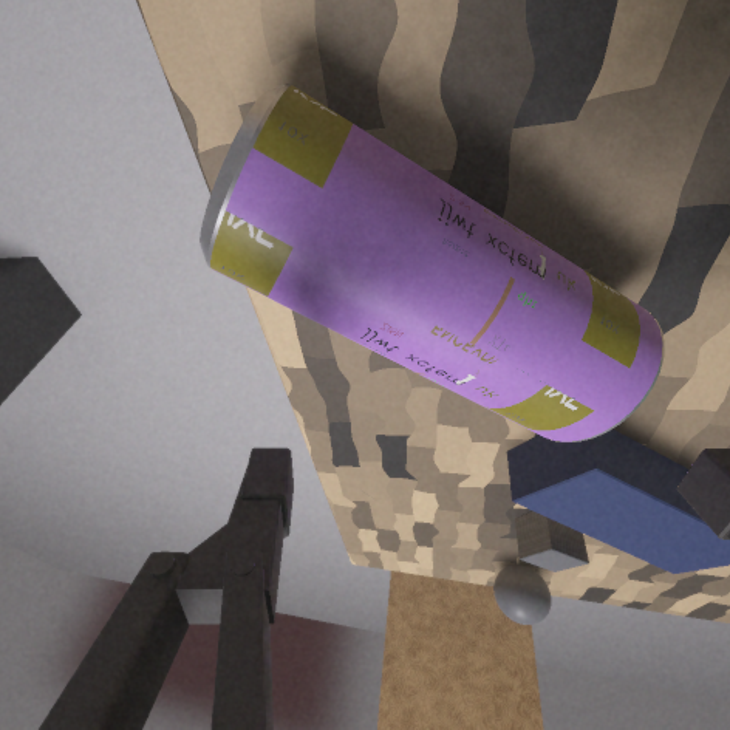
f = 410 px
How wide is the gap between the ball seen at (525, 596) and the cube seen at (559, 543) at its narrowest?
59 mm

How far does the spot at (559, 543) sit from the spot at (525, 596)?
95 mm

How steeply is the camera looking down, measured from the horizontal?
42 degrees

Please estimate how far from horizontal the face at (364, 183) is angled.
60 degrees

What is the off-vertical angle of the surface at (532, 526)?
0 degrees

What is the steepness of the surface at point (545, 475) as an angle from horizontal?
90 degrees

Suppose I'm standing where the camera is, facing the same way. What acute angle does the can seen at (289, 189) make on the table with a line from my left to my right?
30 degrees

